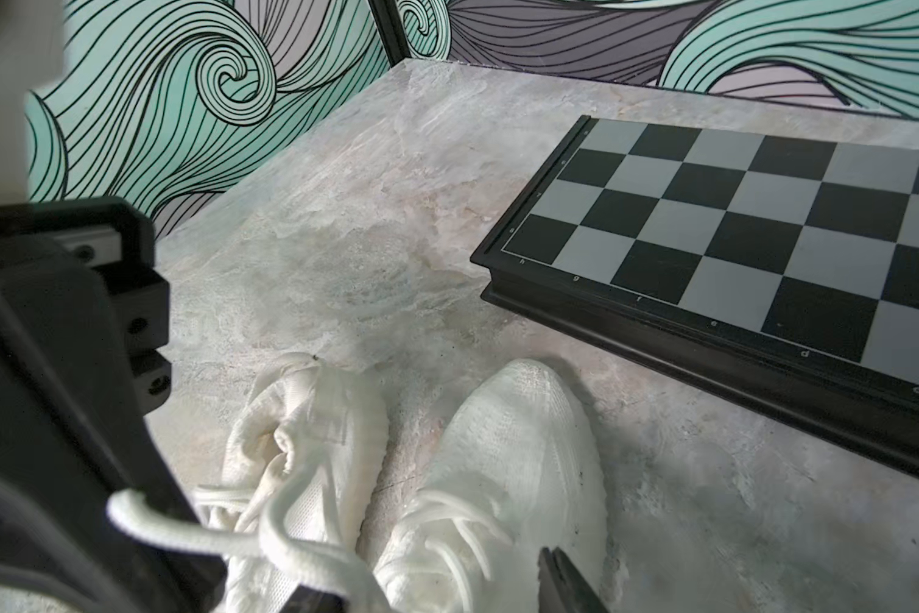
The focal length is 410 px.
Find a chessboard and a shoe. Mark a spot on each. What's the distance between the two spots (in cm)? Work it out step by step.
Chessboard: at (820, 259), depth ≈ 20.0 cm
Shoe: at (507, 498), depth ≈ 18.5 cm
Offset in the image plane ≈ 18.7 cm
Depth offset = 20.0 - 18.5 = 1.5 cm
Distance = √(offset in the image plane² + depth offset²) = √(18.7² + 1.5²) = 18.8 cm
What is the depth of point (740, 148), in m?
0.255
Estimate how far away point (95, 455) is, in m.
0.089
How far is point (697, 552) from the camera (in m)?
0.181
